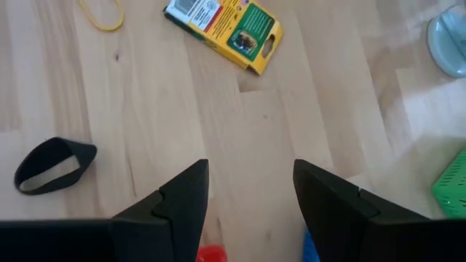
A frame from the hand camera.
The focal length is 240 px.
1. left/right distance from the fingertips to the yellow card pack
(in mm)
left 12
2. The green basket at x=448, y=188: left or right of the hand?
right
3. I want to point straight at the yellow card pack. In my camera view, up or down?
up
4. How far vertically does the green basket sit from the gripper's forward line, in the gripper's own frame (mm)?
down 111
